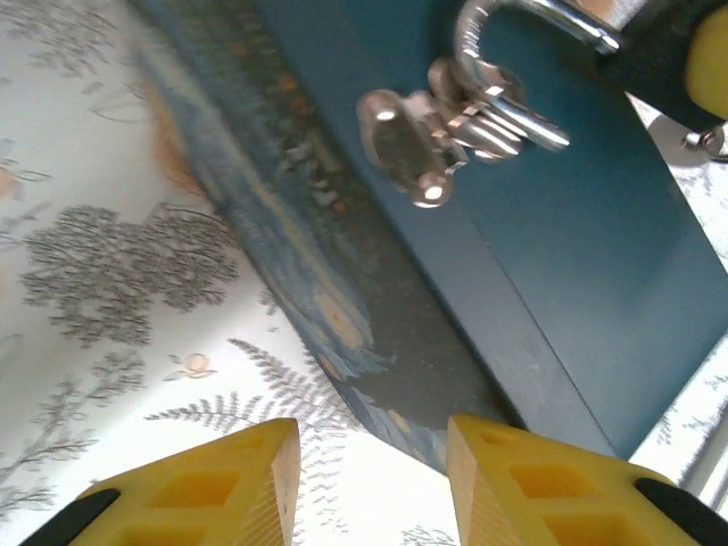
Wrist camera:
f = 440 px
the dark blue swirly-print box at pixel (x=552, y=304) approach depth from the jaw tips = 6mm
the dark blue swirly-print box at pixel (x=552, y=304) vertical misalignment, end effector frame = 29mm up
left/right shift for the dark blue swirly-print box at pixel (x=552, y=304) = 34mm right
